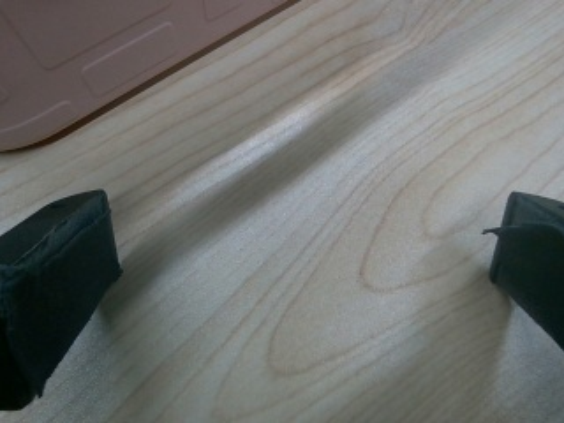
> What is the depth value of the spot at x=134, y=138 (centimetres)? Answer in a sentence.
In camera coordinates, the spot at x=134, y=138 has a depth of 11.0 centimetres.
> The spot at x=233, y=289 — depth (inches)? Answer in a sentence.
Along the camera's viewing axis, the spot at x=233, y=289 is 3.7 inches out.
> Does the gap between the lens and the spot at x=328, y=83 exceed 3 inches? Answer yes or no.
yes
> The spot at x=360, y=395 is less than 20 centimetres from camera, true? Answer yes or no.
yes
